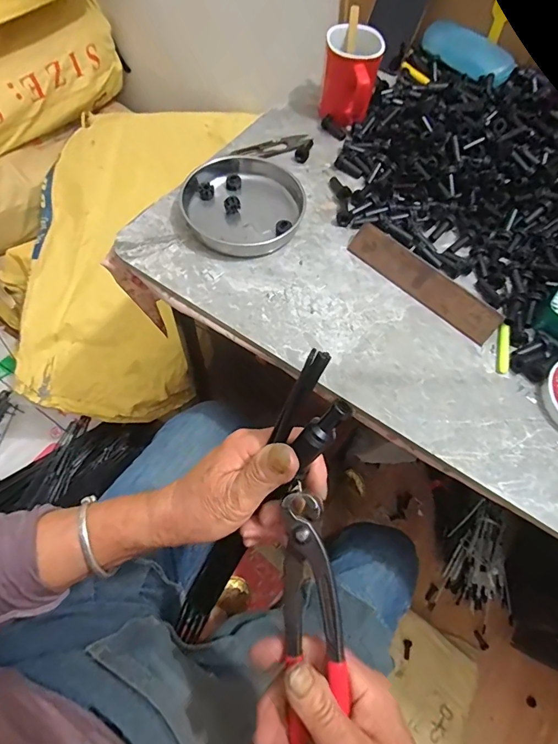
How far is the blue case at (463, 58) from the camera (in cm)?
61.0
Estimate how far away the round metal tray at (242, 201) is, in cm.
48.0
